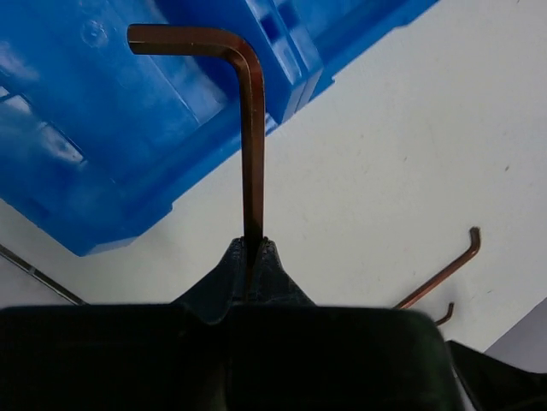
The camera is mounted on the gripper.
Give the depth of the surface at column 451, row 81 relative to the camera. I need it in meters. 0.359
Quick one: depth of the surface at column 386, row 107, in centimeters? 34.1
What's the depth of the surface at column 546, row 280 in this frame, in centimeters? 63.9
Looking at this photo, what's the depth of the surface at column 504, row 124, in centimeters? 41.8
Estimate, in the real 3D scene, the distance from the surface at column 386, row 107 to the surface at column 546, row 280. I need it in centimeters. 56.6
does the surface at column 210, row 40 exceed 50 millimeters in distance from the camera Yes
